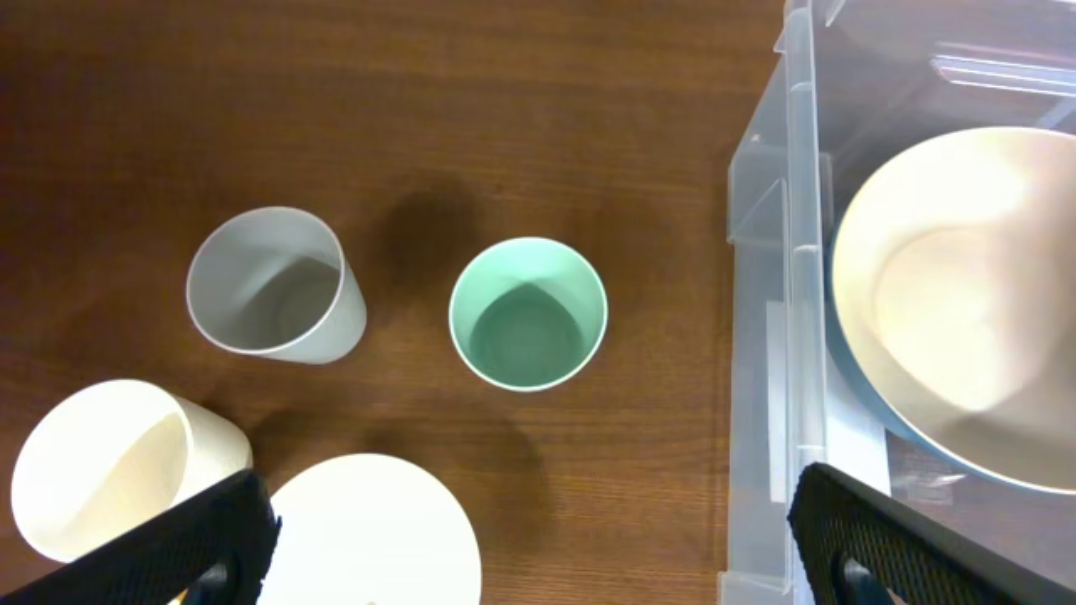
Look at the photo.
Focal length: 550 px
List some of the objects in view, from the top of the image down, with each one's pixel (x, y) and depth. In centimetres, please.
- clear plastic bin: [856, 84], 31.3 cm
- white cup: [276, 283], 33.1 cm
- green cup: [527, 313], 34.6 cm
- white cup: [113, 456], 28.7 cm
- white plate: [363, 528], 30.5 cm

